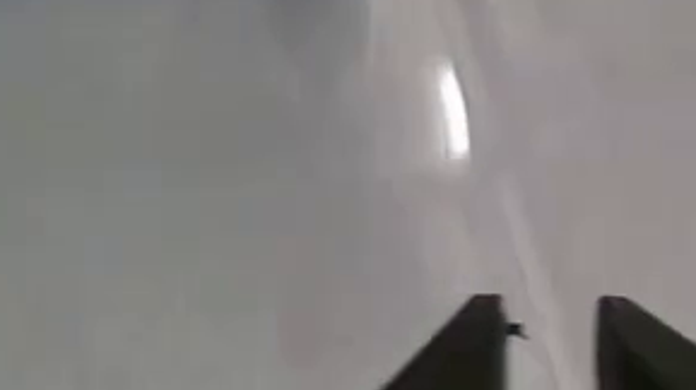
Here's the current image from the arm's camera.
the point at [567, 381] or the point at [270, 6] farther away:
the point at [270, 6]
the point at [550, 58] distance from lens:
47 centimeters
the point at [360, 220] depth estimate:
40 centimeters
